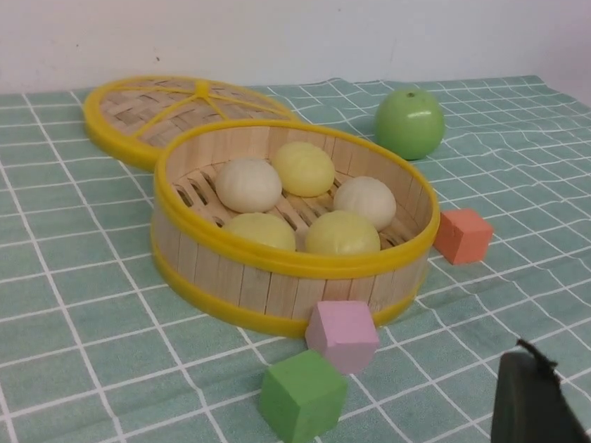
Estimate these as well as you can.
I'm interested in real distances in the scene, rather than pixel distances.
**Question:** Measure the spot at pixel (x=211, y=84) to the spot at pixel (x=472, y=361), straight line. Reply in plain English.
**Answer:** Somewhere around 428 mm.

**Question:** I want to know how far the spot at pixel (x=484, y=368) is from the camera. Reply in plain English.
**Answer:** Close to 426 mm.

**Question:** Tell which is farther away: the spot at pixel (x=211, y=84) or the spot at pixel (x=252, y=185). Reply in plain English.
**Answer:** The spot at pixel (x=211, y=84) sits farther back.

